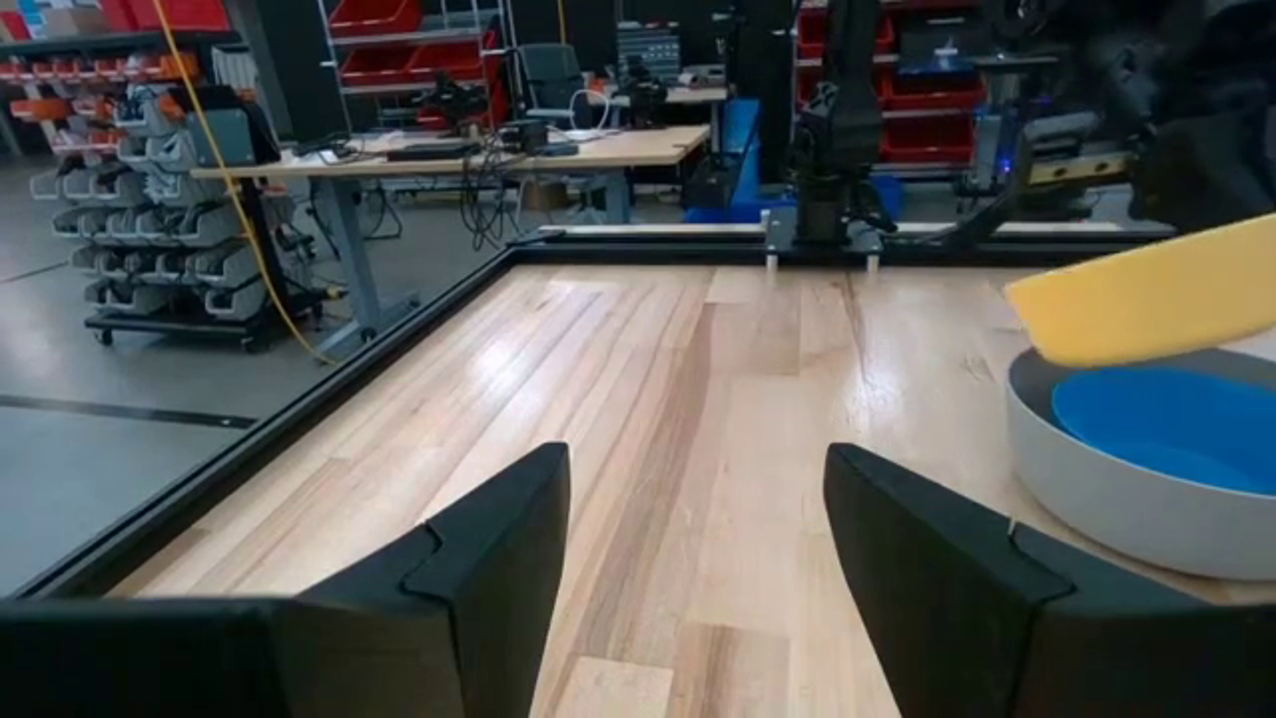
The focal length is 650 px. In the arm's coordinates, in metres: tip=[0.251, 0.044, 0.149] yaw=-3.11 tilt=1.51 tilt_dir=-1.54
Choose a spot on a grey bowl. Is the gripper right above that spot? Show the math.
Grey bowl: at (1193, 527)
Spot straight below the gripper: below the picture
Offset right in the picture: about 0.218 m
Offset up in the picture: about 0.129 m
Picture right, in the arm's axes = (cos(yaw), sin(yaw)) = (cos(-3.11), sin(-3.11)) = (-1.000, -0.032)
Picture up, in the arm's axes = (-sin(yaw), cos(yaw)) = (0.032, -1.000)
Move = offset right * picture right + offset up * picture up = 0.218 * (-1.000, -0.032) + 0.129 * (0.032, -1.000) = (-0.214, -0.136) m
New position = tip + move = (0.251, 0.044) + (-0.214, -0.136) = (0.037, -0.092) m
Length of the move = sqrt((-0.214)^2 + (-0.136)^2) = 0.254 m
Lined up (within 0.02 m)? 0.254 >= 0.02, so no
